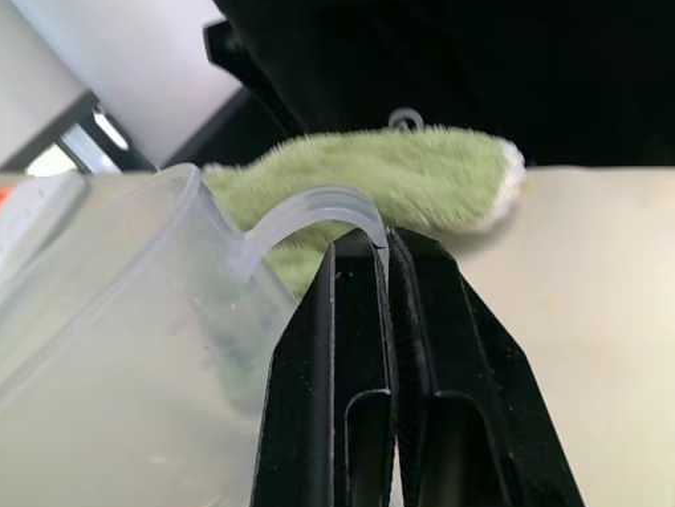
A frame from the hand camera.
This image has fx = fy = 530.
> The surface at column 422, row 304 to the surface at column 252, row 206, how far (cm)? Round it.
Around 20 cm
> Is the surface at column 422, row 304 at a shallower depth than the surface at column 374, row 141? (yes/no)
Yes
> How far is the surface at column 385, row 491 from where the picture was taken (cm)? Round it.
Around 6 cm
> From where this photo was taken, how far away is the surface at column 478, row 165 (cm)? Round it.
Around 22 cm
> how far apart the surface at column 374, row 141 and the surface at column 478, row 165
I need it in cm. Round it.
Around 5 cm
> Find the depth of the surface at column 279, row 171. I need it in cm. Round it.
Around 26 cm
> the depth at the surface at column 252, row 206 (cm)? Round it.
Around 26 cm
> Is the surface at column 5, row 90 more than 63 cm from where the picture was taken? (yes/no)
Yes
